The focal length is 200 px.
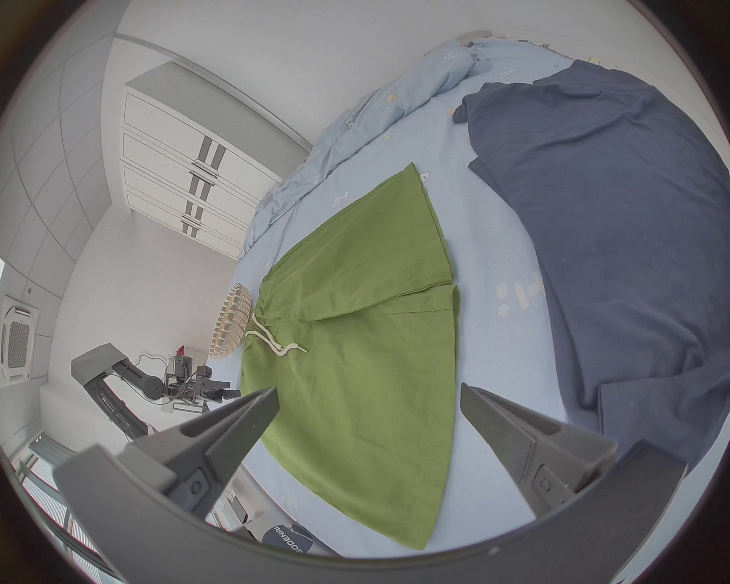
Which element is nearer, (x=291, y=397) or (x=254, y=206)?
(x=291, y=397)

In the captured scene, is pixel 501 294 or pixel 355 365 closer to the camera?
pixel 501 294

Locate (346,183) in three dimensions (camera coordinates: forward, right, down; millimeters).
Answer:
(483, -47, -292)

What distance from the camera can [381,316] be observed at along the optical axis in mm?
229

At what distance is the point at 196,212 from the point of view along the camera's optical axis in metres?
1.50

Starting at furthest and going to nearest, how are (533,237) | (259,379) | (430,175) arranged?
(259,379) > (430,175) > (533,237)

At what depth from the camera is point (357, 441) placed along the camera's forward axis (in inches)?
7.40

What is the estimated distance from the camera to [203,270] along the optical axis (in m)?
2.19

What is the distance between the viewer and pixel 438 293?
185 millimetres

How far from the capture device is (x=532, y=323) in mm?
131

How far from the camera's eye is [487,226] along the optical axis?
7.44 inches

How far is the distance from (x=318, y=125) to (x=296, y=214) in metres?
1.22

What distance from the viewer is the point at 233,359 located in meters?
0.59

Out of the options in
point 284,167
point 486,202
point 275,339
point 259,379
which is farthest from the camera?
point 284,167

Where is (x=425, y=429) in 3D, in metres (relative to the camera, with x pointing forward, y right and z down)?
(0.153, 0.056, 0.124)

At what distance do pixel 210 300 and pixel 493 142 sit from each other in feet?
11.43

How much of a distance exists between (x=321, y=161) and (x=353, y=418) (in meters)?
0.76

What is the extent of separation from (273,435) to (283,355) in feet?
0.47

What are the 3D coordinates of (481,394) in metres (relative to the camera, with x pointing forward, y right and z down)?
(0.072, 0.050, 0.044)

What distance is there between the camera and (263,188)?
1.31m

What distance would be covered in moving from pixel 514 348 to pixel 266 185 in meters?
1.67

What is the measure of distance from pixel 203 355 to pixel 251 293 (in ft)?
9.46

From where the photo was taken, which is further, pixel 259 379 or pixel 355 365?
pixel 259 379
